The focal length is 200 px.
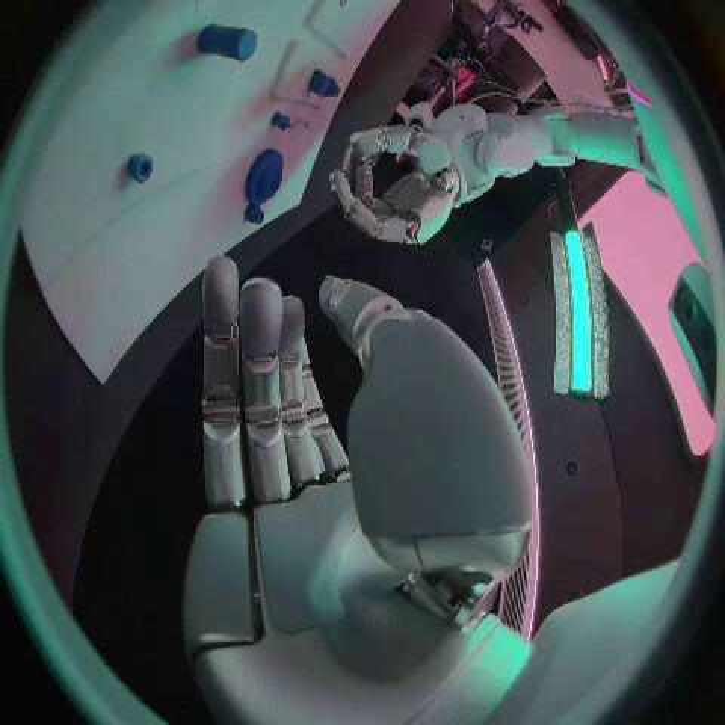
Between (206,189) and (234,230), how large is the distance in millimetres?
85

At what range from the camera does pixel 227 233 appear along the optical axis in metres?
0.203

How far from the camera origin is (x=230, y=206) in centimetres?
17.8

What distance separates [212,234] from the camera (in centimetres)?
17.8

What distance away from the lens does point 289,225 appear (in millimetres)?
396

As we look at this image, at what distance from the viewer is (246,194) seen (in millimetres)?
187

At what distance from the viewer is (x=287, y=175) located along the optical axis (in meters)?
0.246

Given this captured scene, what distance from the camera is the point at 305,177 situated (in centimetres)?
30.1

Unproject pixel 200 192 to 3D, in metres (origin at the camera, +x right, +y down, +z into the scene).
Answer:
(-0.141, -0.123, 0.126)

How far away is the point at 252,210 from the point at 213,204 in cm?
6.4

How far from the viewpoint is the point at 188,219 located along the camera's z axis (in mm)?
131

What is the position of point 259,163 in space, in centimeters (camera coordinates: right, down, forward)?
(-10.9, -17.7, 16.9)

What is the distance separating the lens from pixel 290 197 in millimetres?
301

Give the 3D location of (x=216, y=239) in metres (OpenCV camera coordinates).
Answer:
(-0.165, -0.116, 0.189)

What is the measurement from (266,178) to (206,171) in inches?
3.34
